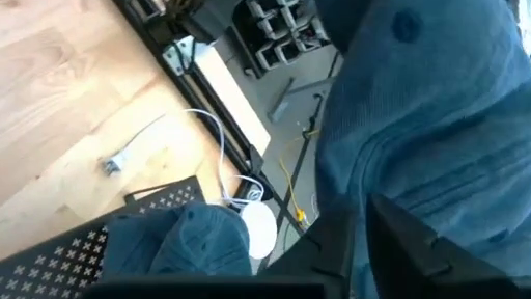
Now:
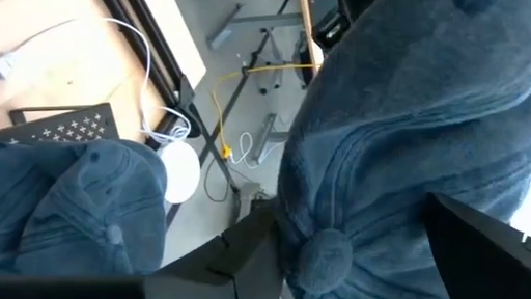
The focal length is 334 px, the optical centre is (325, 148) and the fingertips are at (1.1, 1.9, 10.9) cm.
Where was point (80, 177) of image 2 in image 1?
[181, 233]
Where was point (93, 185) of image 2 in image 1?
[192, 241]
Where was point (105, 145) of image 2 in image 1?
[197, 205]
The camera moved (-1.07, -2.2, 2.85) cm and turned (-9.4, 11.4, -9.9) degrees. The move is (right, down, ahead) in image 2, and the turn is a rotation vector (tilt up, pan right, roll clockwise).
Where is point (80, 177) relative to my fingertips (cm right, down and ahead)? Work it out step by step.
Match in image 1: (181, 233)
Lens distortion: small
Corrected for the turn = (181, 233) rotated by (9.4, -11.4, 9.9) degrees = (89, 149)
Parallax in y = 149 − 177 = -28 px
Pixels from centre = 149 − 148 = 1 px
Depth = (focal length × move down − pixels from centre × move ahead) ÷ parallax = (334 × (-2.2) − 1 × 2.85) ÷ (-28) = (-734.8 − 2.85) ÷ (-28) = -737.65 ÷ (-28) = 26.3 cm
Right of the camera ≈ -19.5 cm
Down from the camera ≈ 2.3 cm
Offset = (right, down, depth) − fingertips = (-19.5, 2.3, 26.3) − (1.1, 1.9, 10.9) = (-20.6, 0.4, 15.4) cm
Would the fingertips close on that exact spot? no
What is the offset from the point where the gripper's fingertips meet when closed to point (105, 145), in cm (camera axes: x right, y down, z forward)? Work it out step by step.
Match in image 1: (197, 205)
Lens distortion: small
Corrected for the turn = (197, 205) rotated by (9.4, -11.4, 9.9) degrees = (111, 122)
Parallax in y = 122 − 145 = -23 px
Pixels from centre = 122 − 148 = -26 px
Depth = (focal length × move down − pixels from centre × move ahead) ÷ parallax = (334 × (-2.2) − (-26) × 2.85) ÷ (-23) = (-734.8 − (-74.1)) ÷ (-23) = -660.7 ÷ (-23) = 28.7 cm
Right of the camera ≈ -19.1 cm
Down from the camera ≈ -0.2 cm
Offset = (right, down, depth) − fingertips = (-19.1, -0.2, 28.7) − (1.1, 1.9, 10.9) = (-20.2, -2.1, 17.8) cm
Would the fingertips close on that exact spot? no
